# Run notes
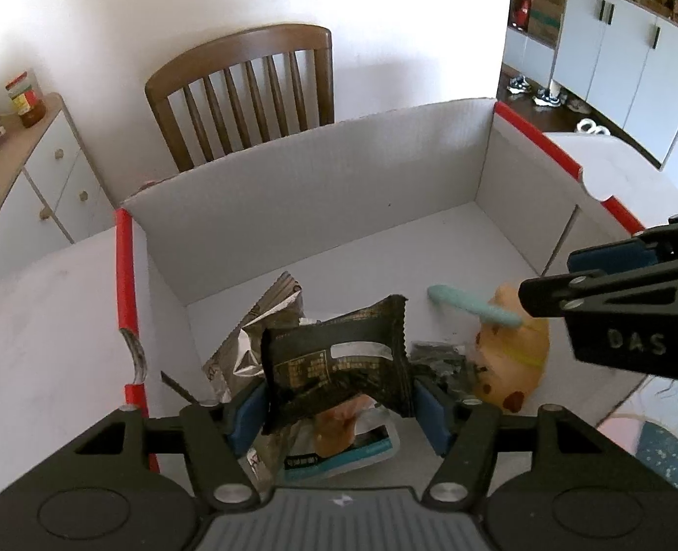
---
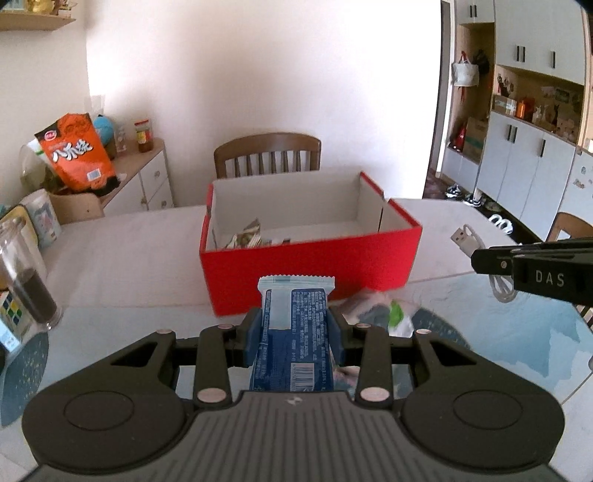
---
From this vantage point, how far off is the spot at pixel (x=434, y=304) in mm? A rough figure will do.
362
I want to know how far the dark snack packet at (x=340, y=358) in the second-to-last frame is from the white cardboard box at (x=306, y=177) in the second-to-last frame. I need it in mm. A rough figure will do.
137
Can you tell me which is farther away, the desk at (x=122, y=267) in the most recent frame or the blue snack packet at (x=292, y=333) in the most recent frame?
desk
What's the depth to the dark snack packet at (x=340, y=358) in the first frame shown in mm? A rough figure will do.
136
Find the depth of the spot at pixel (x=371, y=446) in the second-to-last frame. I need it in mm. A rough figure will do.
183
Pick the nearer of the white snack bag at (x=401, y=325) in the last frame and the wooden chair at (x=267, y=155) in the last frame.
white snack bag
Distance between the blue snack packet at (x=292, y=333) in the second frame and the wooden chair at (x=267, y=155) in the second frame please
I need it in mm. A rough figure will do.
1106
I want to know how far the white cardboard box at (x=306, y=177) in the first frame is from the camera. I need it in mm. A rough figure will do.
232
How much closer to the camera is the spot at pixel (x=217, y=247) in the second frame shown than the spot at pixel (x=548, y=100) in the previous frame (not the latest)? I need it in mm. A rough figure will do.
1498
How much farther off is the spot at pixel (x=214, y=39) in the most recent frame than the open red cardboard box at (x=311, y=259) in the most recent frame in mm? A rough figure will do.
527
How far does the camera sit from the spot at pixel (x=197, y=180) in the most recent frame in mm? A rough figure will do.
1196
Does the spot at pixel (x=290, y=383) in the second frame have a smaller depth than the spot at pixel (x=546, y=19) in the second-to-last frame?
yep
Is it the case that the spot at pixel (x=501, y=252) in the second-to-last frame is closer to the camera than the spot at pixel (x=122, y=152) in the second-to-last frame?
yep
